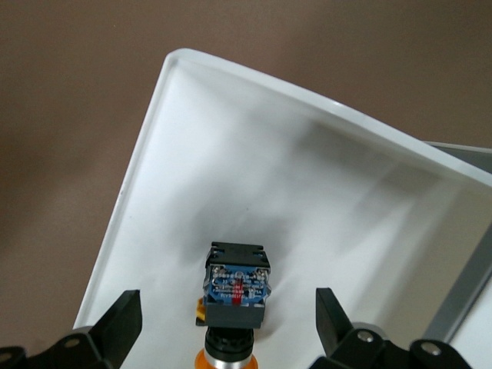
Input: Could you estimate how far the button near (237, 295) is from the fingertips of the gripper?
Output: about 6 mm
